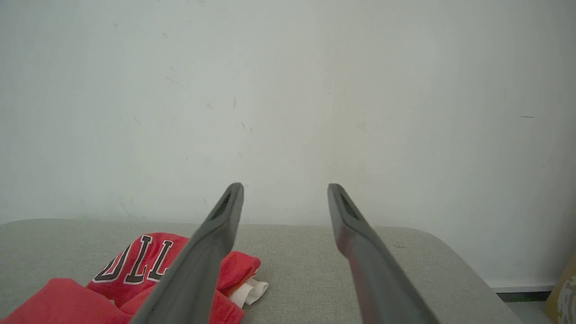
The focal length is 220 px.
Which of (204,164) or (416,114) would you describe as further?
(204,164)

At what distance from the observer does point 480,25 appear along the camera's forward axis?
424 millimetres

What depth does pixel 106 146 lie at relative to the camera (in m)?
0.594

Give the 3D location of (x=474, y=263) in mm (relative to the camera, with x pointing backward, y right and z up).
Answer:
(-601, 530, -288)

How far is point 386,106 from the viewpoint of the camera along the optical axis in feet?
1.618

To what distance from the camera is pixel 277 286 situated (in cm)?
31.3

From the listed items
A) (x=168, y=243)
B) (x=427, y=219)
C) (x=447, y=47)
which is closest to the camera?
(x=168, y=243)

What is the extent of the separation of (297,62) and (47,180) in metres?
0.819

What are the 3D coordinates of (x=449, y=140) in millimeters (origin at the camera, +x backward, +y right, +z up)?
(-502, 377, 49)

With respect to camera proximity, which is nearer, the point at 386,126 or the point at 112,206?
the point at 386,126

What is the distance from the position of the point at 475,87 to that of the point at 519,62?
9.9 cm

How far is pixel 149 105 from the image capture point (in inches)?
21.49

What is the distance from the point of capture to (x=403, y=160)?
529 mm

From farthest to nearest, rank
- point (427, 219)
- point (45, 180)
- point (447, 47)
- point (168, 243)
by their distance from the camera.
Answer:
point (45, 180) → point (427, 219) → point (447, 47) → point (168, 243)

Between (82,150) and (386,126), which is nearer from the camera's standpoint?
(386,126)

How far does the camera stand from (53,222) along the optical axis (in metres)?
0.519

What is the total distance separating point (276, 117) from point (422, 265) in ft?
1.330

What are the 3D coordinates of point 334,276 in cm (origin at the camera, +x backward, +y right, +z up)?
(-33.1, 7.3, -17.3)

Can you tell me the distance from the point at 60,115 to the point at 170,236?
0.570m

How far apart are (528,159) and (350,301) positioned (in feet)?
1.854

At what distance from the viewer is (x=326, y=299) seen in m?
0.294

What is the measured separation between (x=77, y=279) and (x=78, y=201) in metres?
0.474

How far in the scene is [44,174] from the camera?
2.115ft
